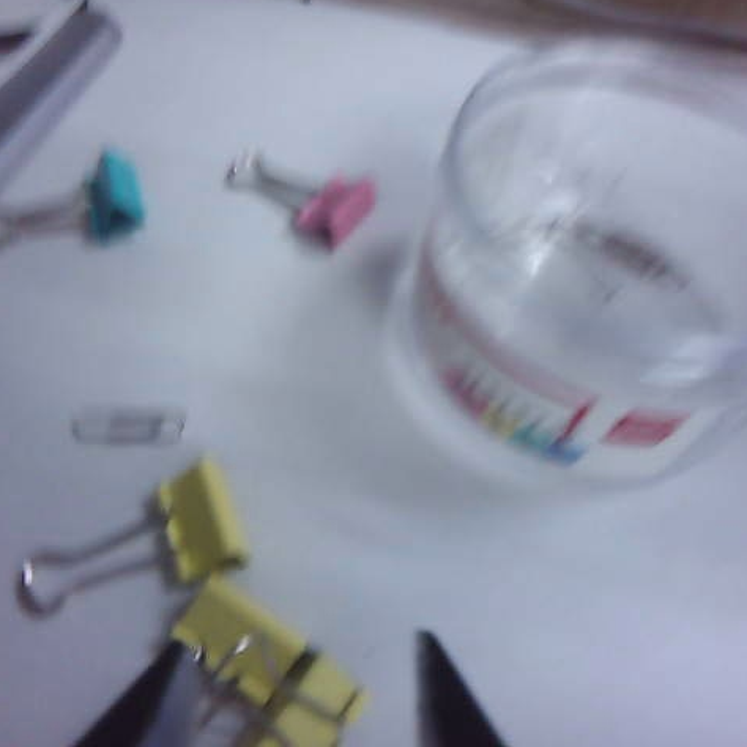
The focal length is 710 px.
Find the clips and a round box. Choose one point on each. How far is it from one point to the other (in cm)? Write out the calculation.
Clips: pixel (229, 582), depth ≈ 16.9 cm
Round box: pixel (615, 275), depth ≈ 23.1 cm
Offset in the image plane ≈ 13.8 cm
Depth offset = 23.1 - 16.9 = 6.2 cm
Straight-line distance = √(offset in the image plane² + depth offset²) = √(13.8² + 6.2²) = 15.1 cm
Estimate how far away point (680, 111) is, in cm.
19.6
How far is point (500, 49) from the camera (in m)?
0.296
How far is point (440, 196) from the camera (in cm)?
16.3
